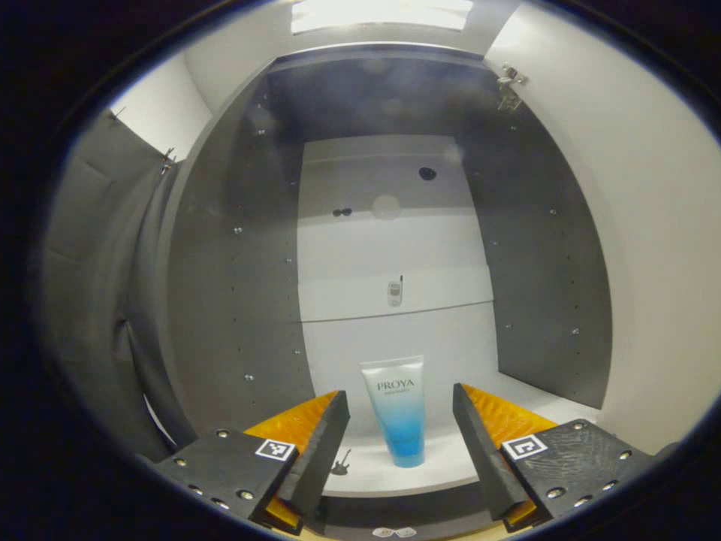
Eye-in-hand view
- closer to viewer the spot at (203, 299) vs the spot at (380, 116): The spot at (203, 299).
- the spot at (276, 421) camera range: 97 mm.
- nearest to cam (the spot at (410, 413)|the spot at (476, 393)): The spot at (476, 393).
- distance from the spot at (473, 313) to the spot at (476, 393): 338 mm.
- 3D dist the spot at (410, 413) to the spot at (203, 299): 202 mm.
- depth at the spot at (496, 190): 352 mm.
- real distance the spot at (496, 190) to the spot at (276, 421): 457 mm.
